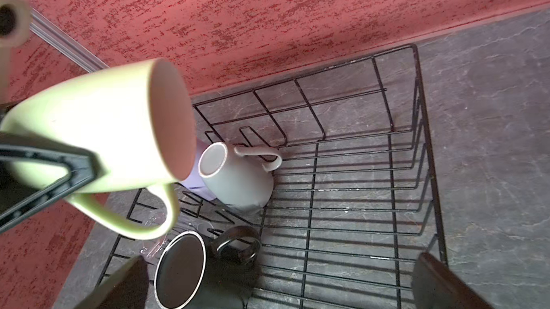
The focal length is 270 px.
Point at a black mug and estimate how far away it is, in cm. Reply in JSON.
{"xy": [206, 274], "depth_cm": 29.7}
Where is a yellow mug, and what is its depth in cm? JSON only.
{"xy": [118, 111], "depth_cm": 15.6}
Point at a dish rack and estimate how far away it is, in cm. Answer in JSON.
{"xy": [349, 220], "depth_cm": 36.9}
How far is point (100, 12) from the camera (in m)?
0.623
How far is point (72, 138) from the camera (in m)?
0.157
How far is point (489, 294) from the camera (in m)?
0.265
